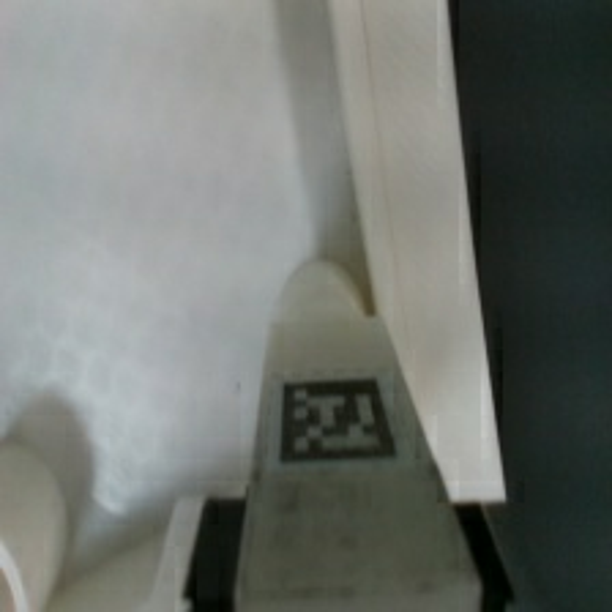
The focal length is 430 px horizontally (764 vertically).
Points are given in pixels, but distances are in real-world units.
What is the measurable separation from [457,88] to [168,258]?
98 millimetres

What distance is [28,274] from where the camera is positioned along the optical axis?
0.466 feet

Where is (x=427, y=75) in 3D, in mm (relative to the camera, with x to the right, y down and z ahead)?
(29, -32, 109)

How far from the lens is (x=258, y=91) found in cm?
13.4

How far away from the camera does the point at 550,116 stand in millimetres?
139

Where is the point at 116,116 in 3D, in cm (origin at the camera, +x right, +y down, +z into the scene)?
(-6.0, -3.2, 13.5)

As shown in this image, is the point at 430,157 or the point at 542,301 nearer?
the point at 430,157

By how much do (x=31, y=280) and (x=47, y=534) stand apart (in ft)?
0.16

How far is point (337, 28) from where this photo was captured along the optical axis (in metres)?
0.11

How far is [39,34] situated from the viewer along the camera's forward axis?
0.429 ft

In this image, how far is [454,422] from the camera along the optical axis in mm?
125

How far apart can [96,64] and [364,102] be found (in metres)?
0.08

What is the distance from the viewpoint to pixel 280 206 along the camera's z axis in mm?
140

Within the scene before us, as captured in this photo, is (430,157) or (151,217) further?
(151,217)

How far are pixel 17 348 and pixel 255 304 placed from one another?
0.08m

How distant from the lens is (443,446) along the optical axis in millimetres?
126

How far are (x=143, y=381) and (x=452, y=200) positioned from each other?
0.10m

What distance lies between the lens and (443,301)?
0.389ft

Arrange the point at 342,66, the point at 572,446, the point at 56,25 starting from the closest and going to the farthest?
1. the point at 342,66
2. the point at 56,25
3. the point at 572,446

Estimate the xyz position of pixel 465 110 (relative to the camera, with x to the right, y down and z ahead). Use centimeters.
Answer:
(5.0, -3.4, 13.8)

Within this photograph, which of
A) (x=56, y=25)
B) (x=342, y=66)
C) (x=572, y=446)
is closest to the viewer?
(x=342, y=66)

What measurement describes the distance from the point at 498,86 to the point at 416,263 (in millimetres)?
49

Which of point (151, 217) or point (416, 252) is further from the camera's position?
point (151, 217)
